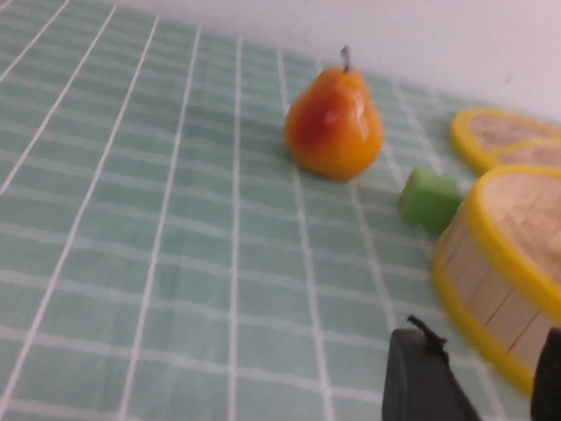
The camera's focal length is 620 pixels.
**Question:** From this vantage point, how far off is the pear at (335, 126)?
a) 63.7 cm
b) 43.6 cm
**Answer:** b)

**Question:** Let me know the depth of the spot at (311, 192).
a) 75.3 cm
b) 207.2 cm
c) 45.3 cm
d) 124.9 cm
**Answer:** c)

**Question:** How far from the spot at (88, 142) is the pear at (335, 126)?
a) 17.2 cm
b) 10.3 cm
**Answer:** a)

